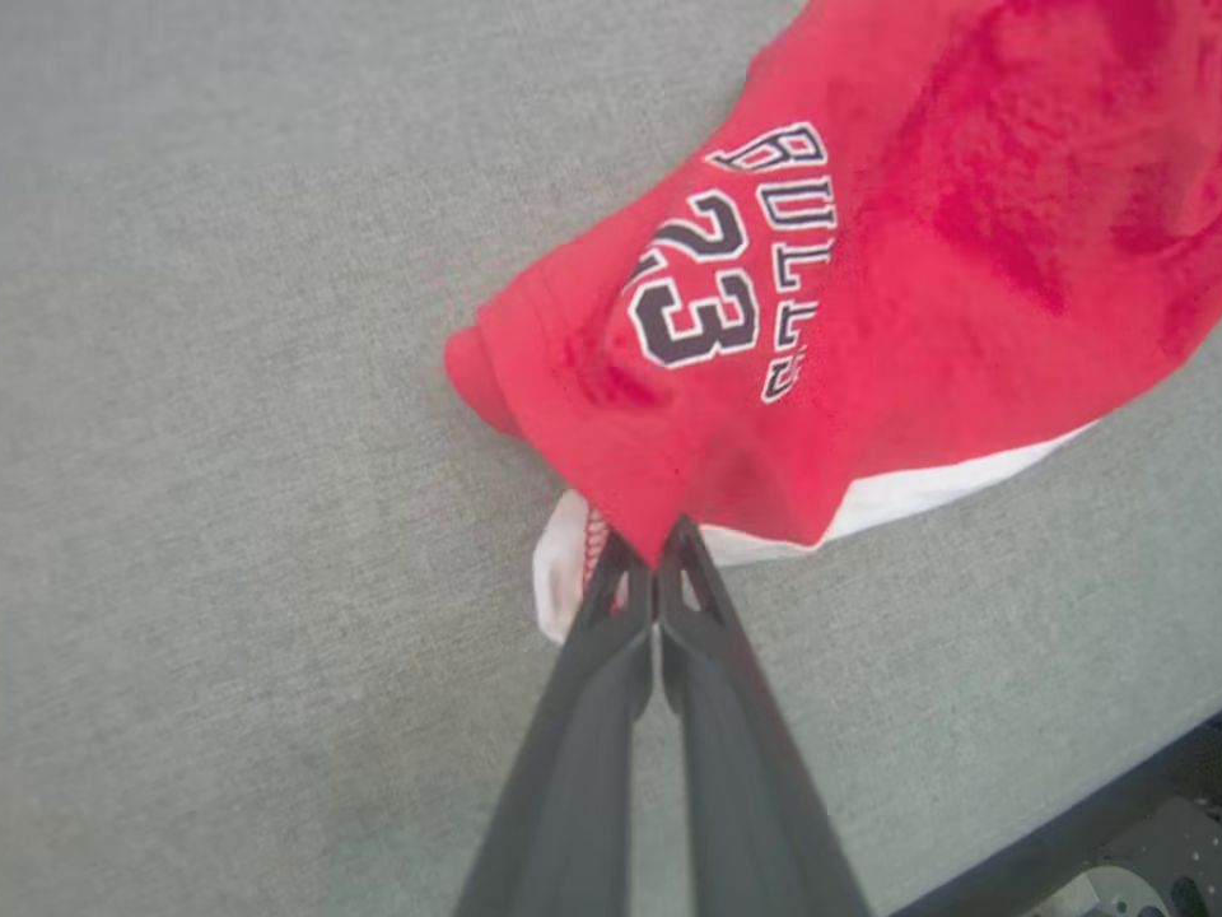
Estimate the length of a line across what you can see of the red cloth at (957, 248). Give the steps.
True span ≈ 14.5 cm
Edges: (769, 45), (1109, 412)
Span in the image = √((1109 - 769)² + (412 - 45)²) = 500 px
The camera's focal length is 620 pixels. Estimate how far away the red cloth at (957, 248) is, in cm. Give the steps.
Depth = focal length · true span / span in the image = 620 · 14.5 / 500 = 18.0 cm
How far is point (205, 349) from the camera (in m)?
0.165
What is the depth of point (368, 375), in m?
0.170
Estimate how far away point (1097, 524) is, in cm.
19.9
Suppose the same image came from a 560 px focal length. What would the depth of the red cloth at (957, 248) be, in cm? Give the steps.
Depth = focal length · true span / span in the image = 560 · 14.5 / 500 = 16.2 cm
